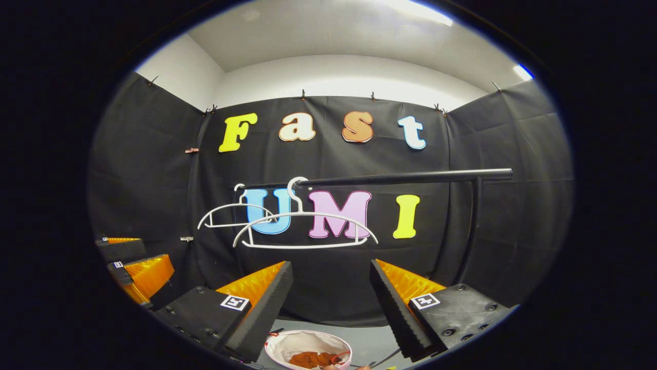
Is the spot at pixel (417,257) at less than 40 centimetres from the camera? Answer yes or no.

no

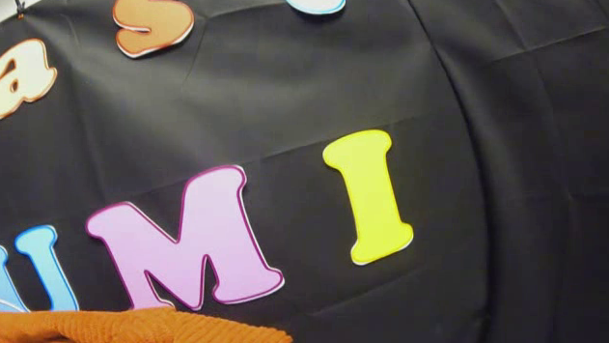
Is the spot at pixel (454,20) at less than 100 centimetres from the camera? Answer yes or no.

yes

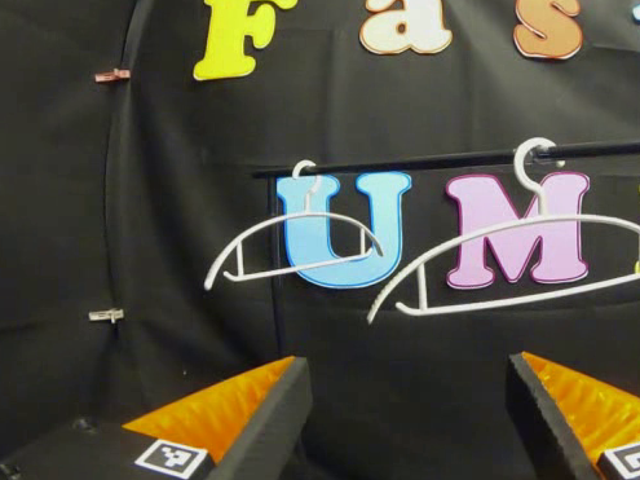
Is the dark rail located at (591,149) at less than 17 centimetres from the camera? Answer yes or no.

no

